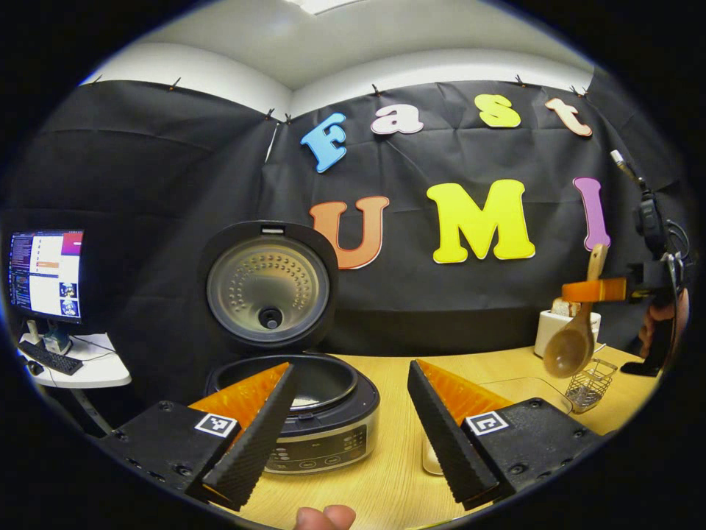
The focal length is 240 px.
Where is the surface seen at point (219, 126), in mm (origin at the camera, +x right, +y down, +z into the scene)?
(-627, -739, 778)

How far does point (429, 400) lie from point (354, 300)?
2.257 ft

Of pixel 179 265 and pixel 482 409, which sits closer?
pixel 482 409

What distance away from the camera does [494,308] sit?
602mm

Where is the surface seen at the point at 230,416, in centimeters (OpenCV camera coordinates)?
(-5.4, 7.5, 7.2)

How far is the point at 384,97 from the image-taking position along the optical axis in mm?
815

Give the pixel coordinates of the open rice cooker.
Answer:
(299,401)

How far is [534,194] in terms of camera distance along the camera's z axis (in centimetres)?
54.3

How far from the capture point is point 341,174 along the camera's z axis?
2.874 ft

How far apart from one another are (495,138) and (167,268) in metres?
1.296

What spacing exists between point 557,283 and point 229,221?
1.232 metres

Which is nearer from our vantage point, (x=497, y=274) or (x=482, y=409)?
(x=482, y=409)

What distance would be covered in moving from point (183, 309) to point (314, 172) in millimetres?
832

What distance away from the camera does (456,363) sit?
1.894ft

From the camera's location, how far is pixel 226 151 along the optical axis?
0.839 meters

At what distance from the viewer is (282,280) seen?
348mm

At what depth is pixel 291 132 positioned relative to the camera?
1.034 meters

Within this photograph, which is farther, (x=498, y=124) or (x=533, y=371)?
(x=498, y=124)
